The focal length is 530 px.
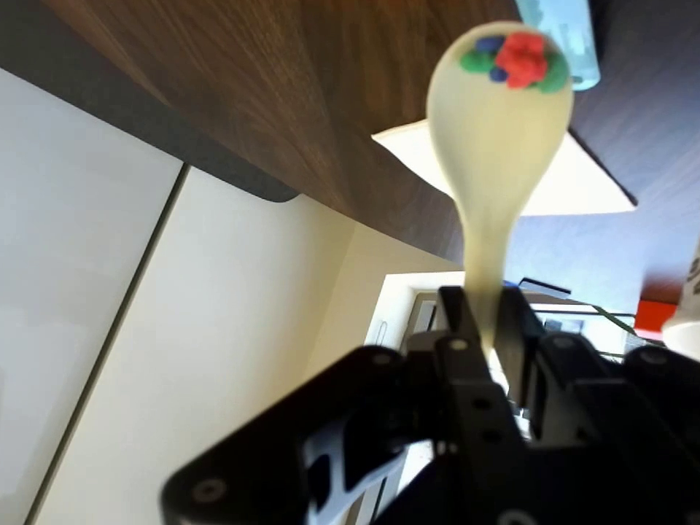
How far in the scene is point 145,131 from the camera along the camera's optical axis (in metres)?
1.477

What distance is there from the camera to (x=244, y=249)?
5.863 ft

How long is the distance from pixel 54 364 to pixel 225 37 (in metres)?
1.415

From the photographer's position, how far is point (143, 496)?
161.2 centimetres

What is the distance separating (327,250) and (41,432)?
3.360 feet

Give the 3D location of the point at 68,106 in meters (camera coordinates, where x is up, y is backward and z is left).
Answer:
(0.415, -1.473, 0.748)

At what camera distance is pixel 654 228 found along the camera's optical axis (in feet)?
1.158

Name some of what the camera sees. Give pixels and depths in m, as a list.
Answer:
- white spoon (499, 138): 0.142 m

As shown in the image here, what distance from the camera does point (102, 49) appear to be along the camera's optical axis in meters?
0.380

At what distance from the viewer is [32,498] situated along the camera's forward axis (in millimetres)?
1456

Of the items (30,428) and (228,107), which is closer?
(228,107)

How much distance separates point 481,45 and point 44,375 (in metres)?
1.599

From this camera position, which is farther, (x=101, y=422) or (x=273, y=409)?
(x=101, y=422)

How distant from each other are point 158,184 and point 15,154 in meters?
0.355

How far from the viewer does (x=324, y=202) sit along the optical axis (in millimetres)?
531

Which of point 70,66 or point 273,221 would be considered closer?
point 70,66

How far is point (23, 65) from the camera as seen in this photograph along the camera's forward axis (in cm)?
133.4

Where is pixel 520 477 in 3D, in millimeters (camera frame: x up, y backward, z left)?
(-31, -75, -24)
